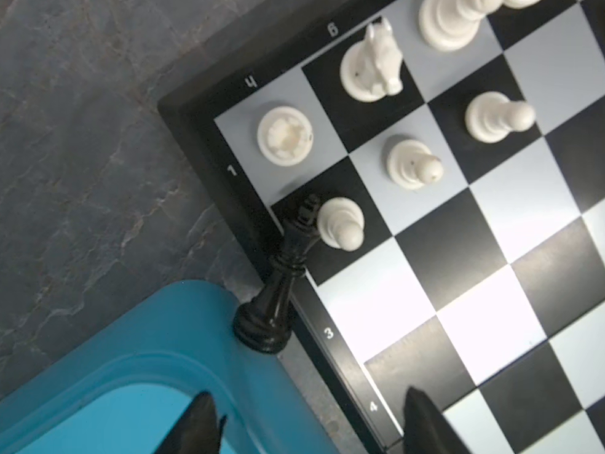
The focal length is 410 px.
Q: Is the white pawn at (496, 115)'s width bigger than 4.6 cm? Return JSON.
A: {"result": false}
